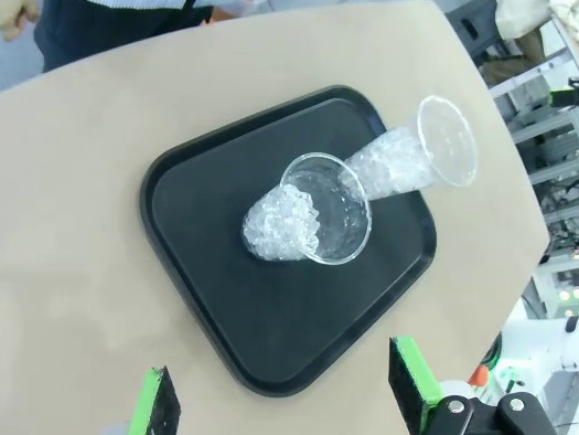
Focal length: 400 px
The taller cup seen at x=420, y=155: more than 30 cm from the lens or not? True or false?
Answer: True.
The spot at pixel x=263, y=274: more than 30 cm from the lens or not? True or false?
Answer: True.
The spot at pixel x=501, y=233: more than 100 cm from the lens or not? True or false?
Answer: False.
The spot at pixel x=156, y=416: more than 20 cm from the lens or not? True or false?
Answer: False.
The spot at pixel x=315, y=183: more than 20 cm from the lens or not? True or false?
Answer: True.
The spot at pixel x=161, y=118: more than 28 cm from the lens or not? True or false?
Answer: True.
